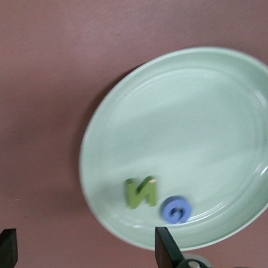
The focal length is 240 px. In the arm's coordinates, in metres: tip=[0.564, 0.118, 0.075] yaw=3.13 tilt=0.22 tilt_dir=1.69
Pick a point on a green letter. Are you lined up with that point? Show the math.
Green letter: pixel (142, 192)
Spot straight below the gripper: (87, 191)
Gap right in the image ~ 0.055 m
Gap up in the image ~ -0.012 m
Image right, in the arm's axes = (cos(yaw), sin(yaw)) = (cos(3.13), sin(3.13)) = (-1.000, 0.012)
Image up, in the arm's axes = (-sin(yaw), cos(yaw)) = (-0.012, -1.000)
Move = gap right * image right + gap up * image up = 0.055 * (-1.000, 0.012) + (-0.012) * (-0.012, -1.000) = (-0.055, 0.013) m
Goal = tip + move = (0.564, 0.118) + (-0.055, 0.013) = (0.509, 0.131) m
Distance to move = sqrt((-0.055)**2 + 0.013**2) = 0.057 m
Lined up (within 0.02 m)? 0.057 >= 0.02, so no
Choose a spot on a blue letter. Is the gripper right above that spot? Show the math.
Blue letter: pixel (176, 210)
Spot straight below the gripper: (87, 191)
Gap right in the image ~ 0.094 m
Gap up in the image ~ -0.039 m
Image right, in the arm's axes = (cos(yaw), sin(yaw)) = (cos(3.13), sin(3.13)) = (-1.000, 0.012)
Image up, in the arm's axes = (-sin(yaw), cos(yaw)) = (-0.012, -1.000)
Move = gap right * image right + gap up * image up = 0.094 * (-1.000, 0.012) + (-0.039) * (-0.012, -1.000) = (-0.094, 0.040) m
Goal = tip + move = (0.564, 0.118) + (-0.094, 0.040) = (0.470, 0.158) m
Distance to move = sqrt((-0.094)**2 + 0.040**2) = 0.102 m
Lined up (within 0.02 m)? 0.102 >= 0.02, so no
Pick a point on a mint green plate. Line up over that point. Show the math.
Mint green plate: pixel (221, 109)
Spot straight below the gripper: (87, 191)
Gap right in the image ~ 0.127 m
Gap up in the image ~ 0.069 m
Image right, in the arm's axes = (cos(yaw), sin(yaw)) = (cos(3.13), sin(3.13)) = (-1.000, 0.012)
Image up, in the arm's axes = (-sin(yaw), cos(yaw)) = (-0.012, -1.000)
Move = gap right * image right + gap up * image up = 0.127 * (-1.000, 0.012) + 0.069 * (-0.012, -1.000) = (-0.128, -0.067) m
Goal = tip + move = (0.564, 0.118) + (-0.128, -0.067) = (0.436, 0.051) m
Distance to move = sqrt((-0.128)**2 + (-0.067)**2) = 0.144 m
Lined up already (within 0.02 m)? 0.144 >= 0.02, so no
